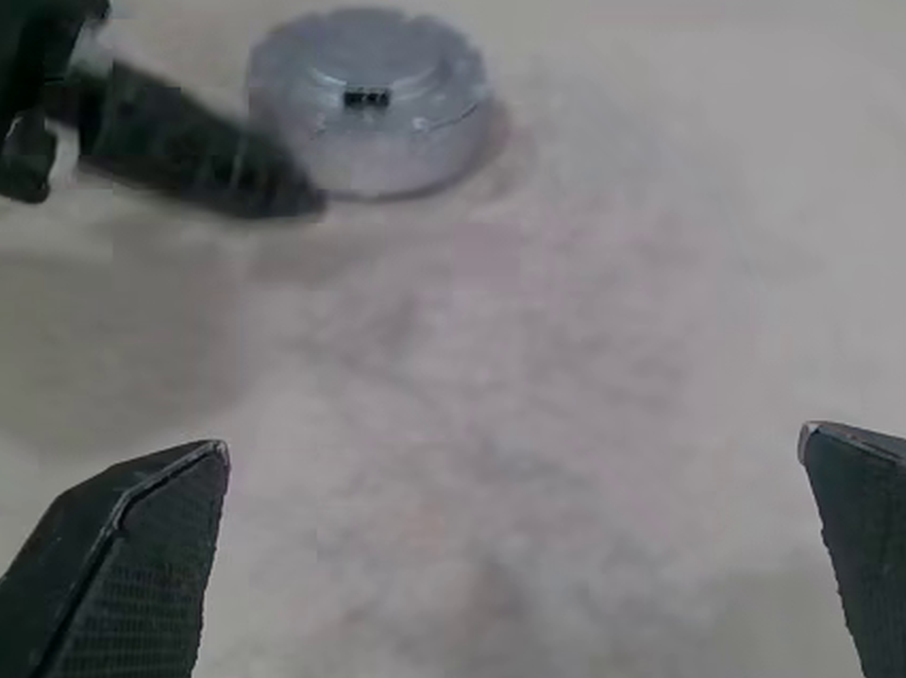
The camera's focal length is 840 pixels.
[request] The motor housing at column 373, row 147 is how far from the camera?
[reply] about 11.9 in
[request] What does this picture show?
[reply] A round grey object with a small dark connector-like part sits on a pale surface, with a black robotic finger touching or close to it and two dark gripper jaws in the foreground.
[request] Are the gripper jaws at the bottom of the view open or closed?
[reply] The gripper is open.
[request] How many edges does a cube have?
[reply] A cube has twelve edges.
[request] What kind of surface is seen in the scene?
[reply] A pale, plain flat surface
